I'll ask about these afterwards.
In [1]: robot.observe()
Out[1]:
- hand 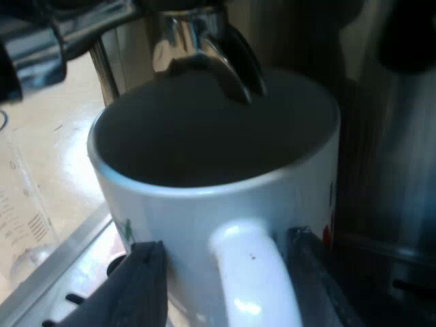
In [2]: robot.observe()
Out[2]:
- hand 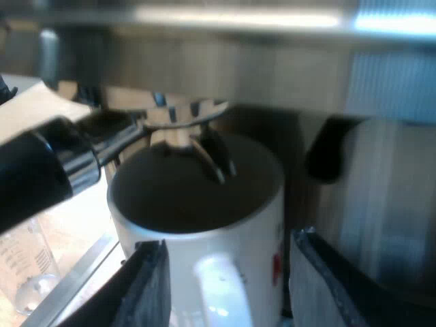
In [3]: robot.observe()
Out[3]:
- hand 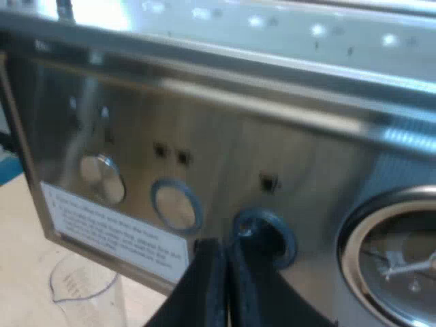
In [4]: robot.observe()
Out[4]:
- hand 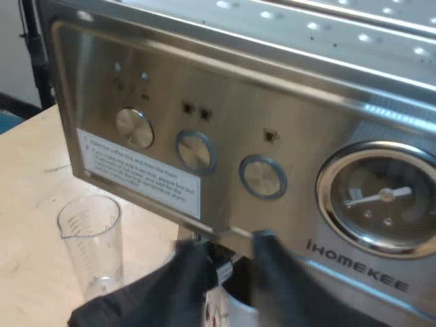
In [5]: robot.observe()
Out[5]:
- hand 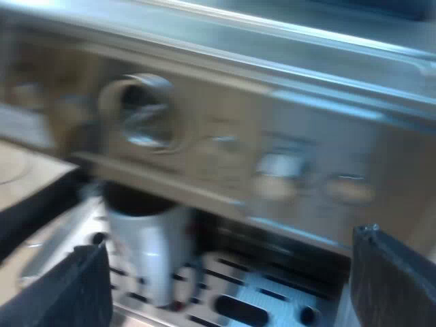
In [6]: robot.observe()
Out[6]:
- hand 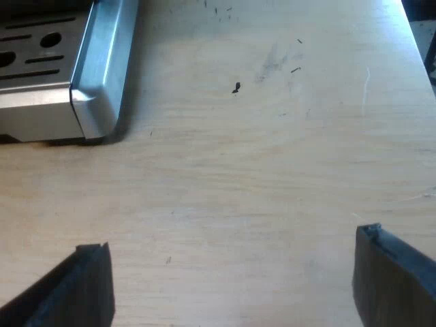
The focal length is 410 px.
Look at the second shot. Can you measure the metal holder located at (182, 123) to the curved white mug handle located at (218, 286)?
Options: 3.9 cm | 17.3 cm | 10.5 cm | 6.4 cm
6.4 cm
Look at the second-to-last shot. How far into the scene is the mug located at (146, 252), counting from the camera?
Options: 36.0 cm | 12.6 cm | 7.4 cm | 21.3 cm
36.0 cm
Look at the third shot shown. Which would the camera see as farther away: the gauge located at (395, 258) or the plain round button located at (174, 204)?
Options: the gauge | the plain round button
the plain round button
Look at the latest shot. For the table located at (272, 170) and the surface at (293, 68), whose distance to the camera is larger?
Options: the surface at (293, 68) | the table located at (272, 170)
the surface at (293, 68)
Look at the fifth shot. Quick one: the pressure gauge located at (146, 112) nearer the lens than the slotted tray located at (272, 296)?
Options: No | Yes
Yes
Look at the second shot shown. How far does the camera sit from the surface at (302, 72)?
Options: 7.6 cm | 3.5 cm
7.6 cm
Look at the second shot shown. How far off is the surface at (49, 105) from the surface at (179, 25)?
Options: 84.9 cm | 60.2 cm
60.2 cm
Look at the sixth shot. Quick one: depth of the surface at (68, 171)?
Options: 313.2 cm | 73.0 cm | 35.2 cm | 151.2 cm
35.2 cm
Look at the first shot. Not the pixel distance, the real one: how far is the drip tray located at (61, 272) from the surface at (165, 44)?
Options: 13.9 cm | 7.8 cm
13.9 cm
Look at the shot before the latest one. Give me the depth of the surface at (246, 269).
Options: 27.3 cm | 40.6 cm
40.6 cm
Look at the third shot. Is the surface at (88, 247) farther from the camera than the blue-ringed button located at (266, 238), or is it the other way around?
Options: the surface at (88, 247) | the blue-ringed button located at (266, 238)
the surface at (88, 247)
